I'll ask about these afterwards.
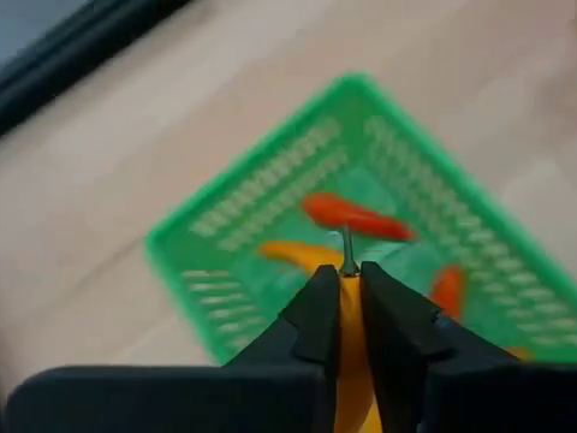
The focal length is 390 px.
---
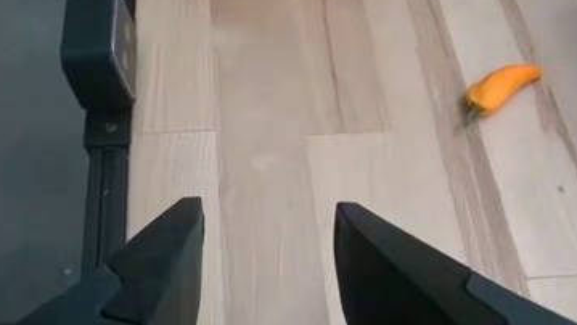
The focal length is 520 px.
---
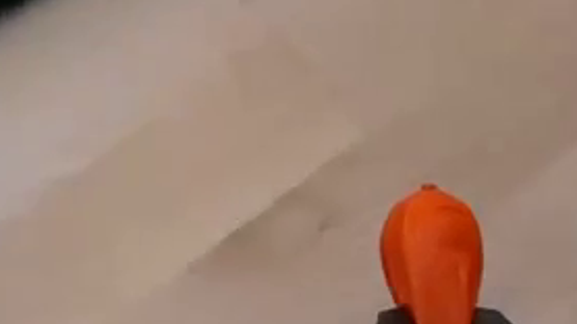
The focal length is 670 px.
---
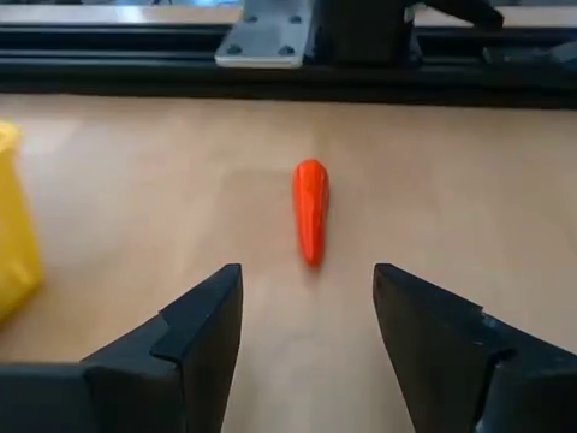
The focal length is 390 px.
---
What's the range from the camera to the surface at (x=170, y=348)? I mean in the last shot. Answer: 61 mm
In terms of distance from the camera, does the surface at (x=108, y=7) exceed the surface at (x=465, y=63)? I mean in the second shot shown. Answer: No
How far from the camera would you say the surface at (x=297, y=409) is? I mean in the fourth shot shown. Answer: 106 mm
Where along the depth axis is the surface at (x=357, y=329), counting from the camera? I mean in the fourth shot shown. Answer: 123 mm
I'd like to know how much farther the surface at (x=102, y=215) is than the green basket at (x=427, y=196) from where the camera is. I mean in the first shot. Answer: 68 mm
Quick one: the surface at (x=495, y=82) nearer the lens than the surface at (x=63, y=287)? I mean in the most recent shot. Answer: No
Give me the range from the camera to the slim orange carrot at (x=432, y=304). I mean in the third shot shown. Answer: 98 mm
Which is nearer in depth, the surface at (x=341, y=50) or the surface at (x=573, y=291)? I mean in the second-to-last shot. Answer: The surface at (x=573, y=291)
